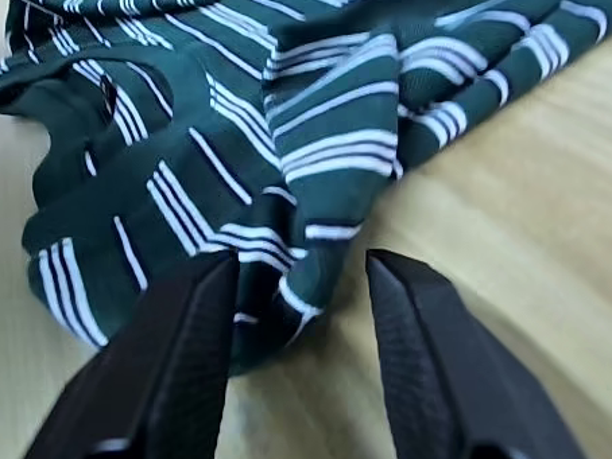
Which is nearest the camera out of the spot at [225, 186] and the spot at [453, 253]? -> the spot at [453, 253]
Who is nearer to the camera, the spot at [370, 349] or the spot at [124, 147]? -> the spot at [370, 349]
